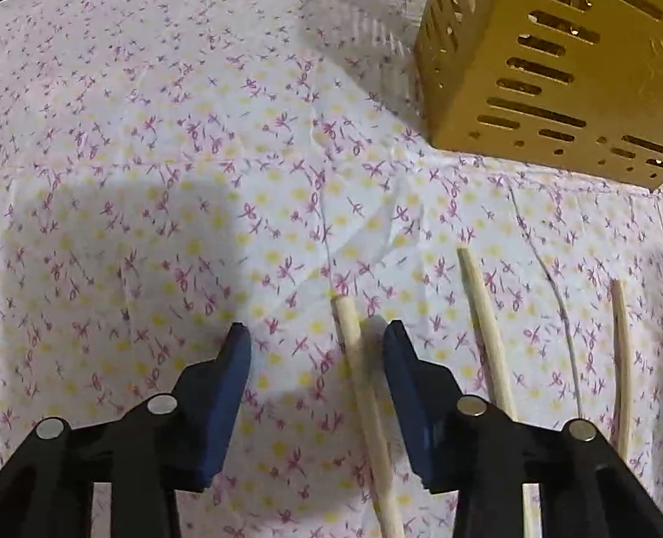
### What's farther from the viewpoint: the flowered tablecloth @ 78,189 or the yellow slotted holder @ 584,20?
The flowered tablecloth is the more distant one.

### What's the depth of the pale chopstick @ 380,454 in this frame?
About 11.6 cm from the camera.

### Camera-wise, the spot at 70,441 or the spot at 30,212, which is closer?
Should be the spot at 70,441.

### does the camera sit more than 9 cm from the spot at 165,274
Yes.

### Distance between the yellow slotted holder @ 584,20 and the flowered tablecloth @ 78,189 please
Around 20.0 cm, point to point.

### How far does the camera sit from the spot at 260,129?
14.9 cm from the camera.

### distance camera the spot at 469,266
I'd estimate 13.9 cm.

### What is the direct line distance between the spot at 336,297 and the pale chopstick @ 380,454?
Roughly 5.6 cm in a straight line.

